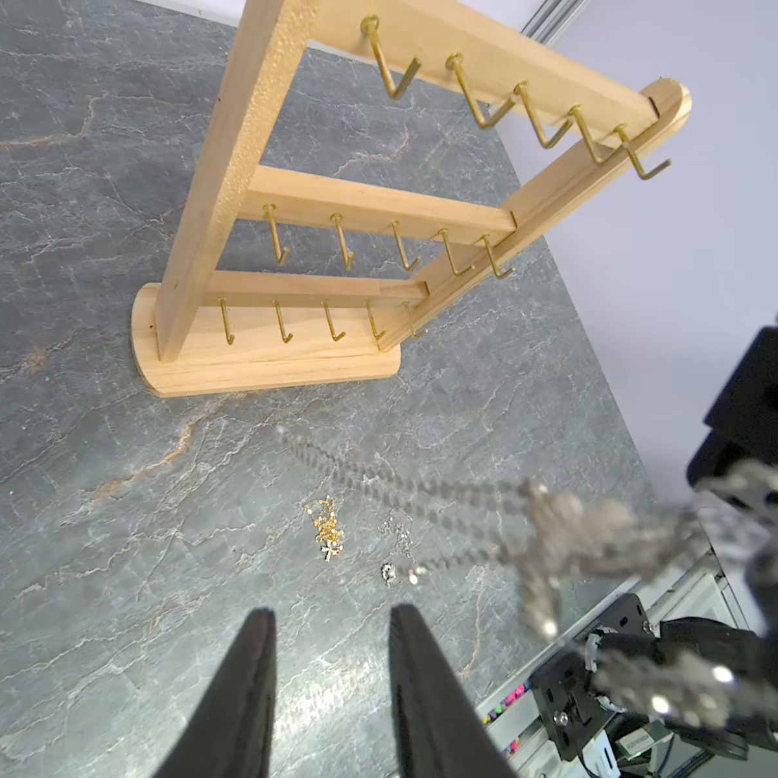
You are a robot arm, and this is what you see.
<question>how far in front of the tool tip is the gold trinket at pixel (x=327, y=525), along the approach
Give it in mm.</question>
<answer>214</answer>
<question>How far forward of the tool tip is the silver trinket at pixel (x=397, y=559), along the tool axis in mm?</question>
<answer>217</answer>
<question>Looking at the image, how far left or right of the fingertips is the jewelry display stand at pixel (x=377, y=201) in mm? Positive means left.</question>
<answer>-30</answer>
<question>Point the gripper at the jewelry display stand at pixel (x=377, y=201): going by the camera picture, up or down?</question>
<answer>up</answer>
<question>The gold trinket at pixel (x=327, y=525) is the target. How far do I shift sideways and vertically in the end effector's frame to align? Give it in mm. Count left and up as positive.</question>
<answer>-2, -176</answer>
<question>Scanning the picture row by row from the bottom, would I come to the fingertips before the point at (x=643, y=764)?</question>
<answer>no</answer>
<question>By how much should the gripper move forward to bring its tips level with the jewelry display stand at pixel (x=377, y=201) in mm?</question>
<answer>199</answer>
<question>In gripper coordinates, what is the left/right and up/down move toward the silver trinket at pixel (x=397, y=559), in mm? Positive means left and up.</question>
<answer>-64, -216</answer>
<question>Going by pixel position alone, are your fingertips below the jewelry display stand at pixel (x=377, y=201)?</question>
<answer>yes</answer>
